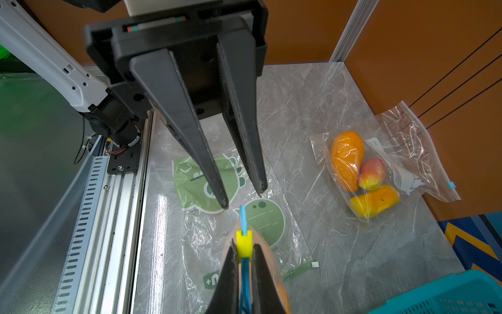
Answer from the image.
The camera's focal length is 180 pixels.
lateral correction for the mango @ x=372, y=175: Right.
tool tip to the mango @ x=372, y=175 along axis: 28.0 centimeters.
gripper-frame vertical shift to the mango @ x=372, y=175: Down by 13.6 centimeters.
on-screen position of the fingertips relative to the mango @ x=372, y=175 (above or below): Below.
